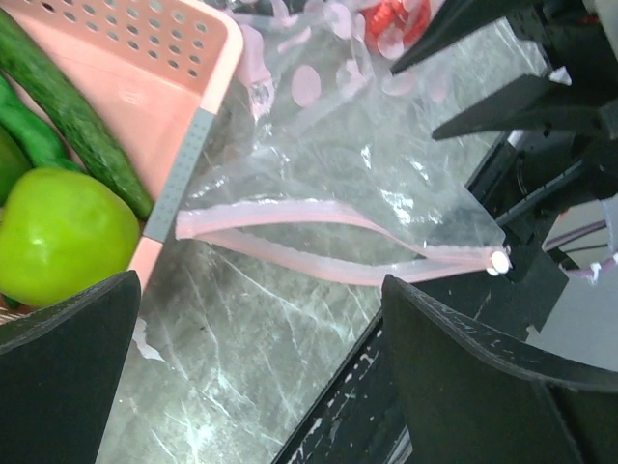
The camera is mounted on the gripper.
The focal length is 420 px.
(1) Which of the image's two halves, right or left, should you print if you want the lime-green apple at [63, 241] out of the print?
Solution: right
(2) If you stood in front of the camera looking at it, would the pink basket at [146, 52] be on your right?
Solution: yes
